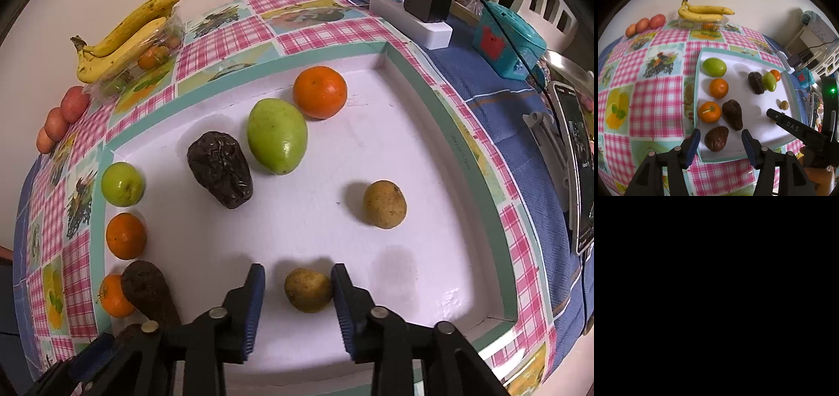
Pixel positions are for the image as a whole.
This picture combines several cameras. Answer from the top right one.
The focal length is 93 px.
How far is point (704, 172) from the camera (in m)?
0.13
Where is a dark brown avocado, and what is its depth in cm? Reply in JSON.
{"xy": [716, 138], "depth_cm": 13.0}
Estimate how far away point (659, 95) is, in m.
0.15
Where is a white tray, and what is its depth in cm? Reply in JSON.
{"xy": [763, 132], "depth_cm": 18.4}
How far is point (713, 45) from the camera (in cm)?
22.5
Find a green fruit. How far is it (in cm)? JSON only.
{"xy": [714, 67], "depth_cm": 16.5}
